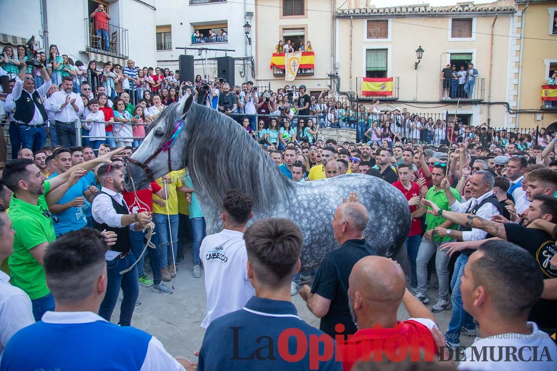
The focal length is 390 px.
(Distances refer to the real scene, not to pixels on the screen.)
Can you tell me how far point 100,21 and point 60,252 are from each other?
1746cm

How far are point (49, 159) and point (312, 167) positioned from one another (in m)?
4.66

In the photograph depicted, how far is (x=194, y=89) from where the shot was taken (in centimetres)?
1421

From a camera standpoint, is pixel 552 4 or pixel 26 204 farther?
pixel 552 4

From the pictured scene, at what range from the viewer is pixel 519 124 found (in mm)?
25031

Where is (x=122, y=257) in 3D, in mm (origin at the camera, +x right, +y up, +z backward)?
(-1708, -784, -4258)

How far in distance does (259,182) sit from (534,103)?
27236 mm

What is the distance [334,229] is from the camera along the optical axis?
9.71ft

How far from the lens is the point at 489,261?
74.2 inches

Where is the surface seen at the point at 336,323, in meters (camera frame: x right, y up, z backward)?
(0.40, -0.96, -2.72)

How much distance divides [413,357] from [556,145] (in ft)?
31.2

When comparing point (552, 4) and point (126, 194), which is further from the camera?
point (552, 4)

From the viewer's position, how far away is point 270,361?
1.66 m

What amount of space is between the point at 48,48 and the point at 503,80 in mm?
25490

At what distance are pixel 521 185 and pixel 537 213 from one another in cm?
316

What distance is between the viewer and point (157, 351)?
1648mm

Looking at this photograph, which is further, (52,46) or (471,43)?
(471,43)

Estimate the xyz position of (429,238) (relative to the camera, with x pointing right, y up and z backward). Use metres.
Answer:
(1.92, -0.68, -4.98)

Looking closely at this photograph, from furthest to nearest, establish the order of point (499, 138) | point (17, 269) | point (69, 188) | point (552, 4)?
1. point (552, 4)
2. point (499, 138)
3. point (69, 188)
4. point (17, 269)

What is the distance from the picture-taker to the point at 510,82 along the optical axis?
82.1 feet

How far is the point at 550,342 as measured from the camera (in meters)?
1.79

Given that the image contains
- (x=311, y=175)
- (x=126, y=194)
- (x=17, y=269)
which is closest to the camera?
(x=17, y=269)

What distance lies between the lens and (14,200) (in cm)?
352
